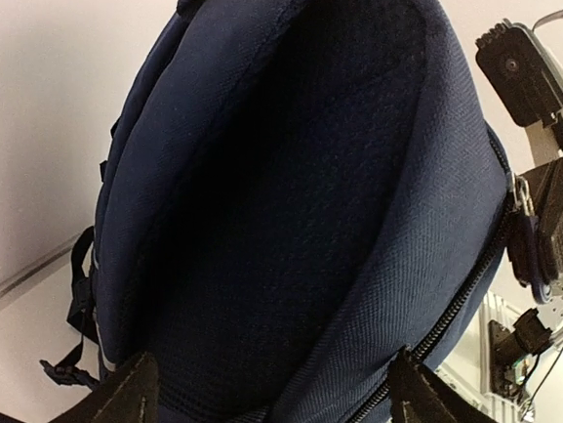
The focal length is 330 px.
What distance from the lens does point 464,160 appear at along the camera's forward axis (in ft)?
0.246

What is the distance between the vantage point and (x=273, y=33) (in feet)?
0.253

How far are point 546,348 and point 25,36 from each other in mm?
897

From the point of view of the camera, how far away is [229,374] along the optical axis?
0.092 m

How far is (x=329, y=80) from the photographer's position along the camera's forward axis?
0.082 meters

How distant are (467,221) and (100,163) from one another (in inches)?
19.23

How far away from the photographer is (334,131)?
0.082 m

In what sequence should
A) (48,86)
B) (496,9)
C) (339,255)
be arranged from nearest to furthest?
(339,255) < (48,86) < (496,9)

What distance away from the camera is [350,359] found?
0.080 meters

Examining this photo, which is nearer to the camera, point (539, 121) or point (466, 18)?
point (539, 121)

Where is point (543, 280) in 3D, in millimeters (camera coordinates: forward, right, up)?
(86, 88, -24)

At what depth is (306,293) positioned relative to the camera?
8.3 centimetres

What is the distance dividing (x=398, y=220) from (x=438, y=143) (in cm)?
2.0

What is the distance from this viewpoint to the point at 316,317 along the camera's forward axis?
0.269 feet

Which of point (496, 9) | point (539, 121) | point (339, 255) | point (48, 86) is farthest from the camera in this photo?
point (496, 9)

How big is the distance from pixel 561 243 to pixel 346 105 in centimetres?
9.0

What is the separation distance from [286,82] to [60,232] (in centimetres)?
49.0

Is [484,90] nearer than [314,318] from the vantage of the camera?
No

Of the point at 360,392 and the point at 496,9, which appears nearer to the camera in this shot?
the point at 360,392

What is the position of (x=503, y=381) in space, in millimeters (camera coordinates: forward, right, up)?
(494, 436, -337)

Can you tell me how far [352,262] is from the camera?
7.8 cm

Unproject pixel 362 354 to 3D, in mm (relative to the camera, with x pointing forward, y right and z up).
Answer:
(81, 21, -38)

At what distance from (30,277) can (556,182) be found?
21.89 inches
